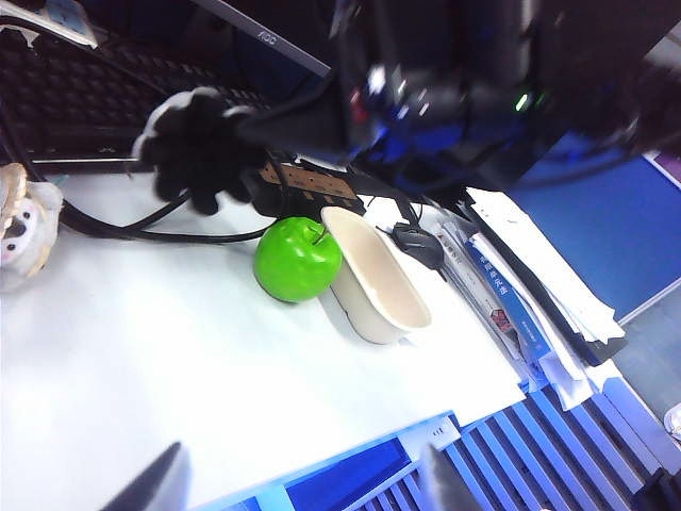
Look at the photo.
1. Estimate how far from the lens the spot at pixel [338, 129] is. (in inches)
approximately 12in
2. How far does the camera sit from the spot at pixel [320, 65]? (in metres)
approximately 0.64m
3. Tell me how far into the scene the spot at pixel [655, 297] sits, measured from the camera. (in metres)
approximately 1.00m
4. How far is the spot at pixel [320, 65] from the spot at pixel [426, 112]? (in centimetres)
approximately 37cm
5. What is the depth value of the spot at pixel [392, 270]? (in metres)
approximately 0.61m
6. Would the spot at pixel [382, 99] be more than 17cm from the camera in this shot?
yes
